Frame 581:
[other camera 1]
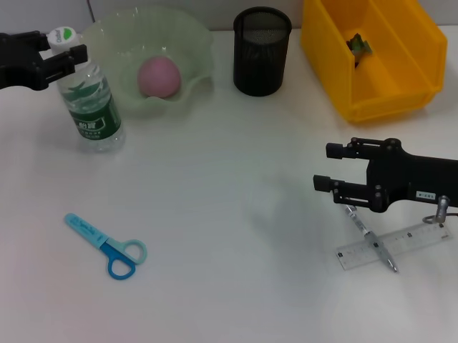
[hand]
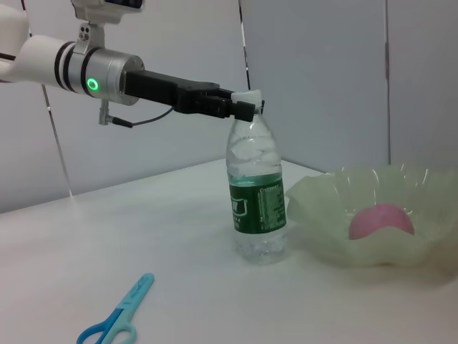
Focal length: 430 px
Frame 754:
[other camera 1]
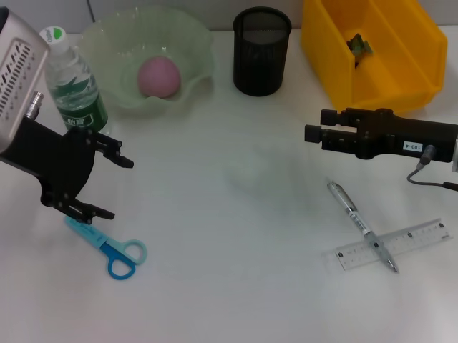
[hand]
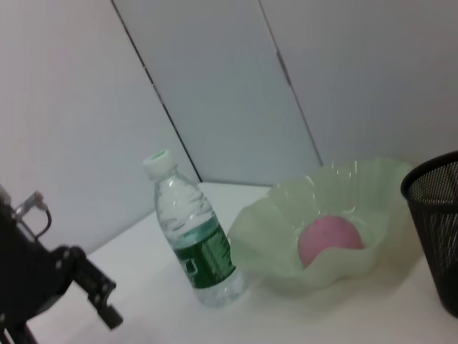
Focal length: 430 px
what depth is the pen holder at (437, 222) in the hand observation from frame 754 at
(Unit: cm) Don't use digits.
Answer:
Twenty-nine centimetres.
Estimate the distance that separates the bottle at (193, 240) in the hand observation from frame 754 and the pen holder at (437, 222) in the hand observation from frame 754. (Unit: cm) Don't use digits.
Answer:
Twenty-four centimetres.
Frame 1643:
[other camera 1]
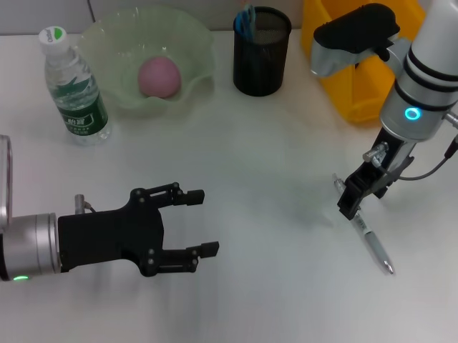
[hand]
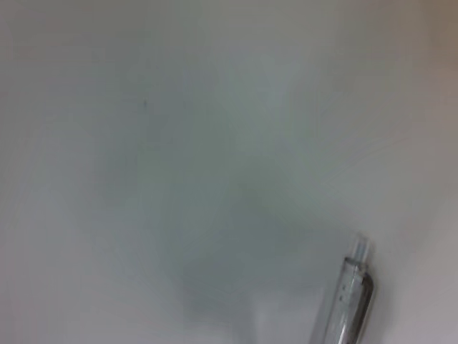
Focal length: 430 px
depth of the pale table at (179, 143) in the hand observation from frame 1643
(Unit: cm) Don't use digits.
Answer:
Twenty-one centimetres.
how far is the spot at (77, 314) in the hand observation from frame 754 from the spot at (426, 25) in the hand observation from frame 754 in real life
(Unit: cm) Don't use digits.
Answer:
Fifty-six centimetres.
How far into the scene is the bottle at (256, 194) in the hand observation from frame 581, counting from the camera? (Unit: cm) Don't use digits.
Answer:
Forty-eight centimetres.
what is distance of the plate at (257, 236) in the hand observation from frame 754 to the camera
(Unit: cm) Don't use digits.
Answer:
Fifty-one centimetres.
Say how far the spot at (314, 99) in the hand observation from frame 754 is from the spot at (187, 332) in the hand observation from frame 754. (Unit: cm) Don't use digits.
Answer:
Thirty-two centimetres.
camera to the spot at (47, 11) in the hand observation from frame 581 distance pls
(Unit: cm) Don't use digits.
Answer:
Seventy-three centimetres.
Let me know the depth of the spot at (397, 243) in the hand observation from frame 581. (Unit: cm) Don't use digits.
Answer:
Forty centimetres.
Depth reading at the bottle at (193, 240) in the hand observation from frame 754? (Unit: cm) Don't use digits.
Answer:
Forty-five centimetres.
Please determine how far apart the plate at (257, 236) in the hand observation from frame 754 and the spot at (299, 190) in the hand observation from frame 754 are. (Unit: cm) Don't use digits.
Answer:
Nine centimetres.
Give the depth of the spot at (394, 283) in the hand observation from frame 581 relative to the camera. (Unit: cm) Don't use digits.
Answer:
Forty-one centimetres.
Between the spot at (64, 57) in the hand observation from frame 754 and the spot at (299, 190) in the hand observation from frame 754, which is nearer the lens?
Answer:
The spot at (299, 190) in the hand observation from frame 754.
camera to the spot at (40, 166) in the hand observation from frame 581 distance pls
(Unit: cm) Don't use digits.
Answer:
Seventy-eight centimetres.
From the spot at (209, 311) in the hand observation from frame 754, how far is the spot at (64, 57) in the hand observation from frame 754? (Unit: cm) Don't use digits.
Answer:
Fifty-five centimetres.
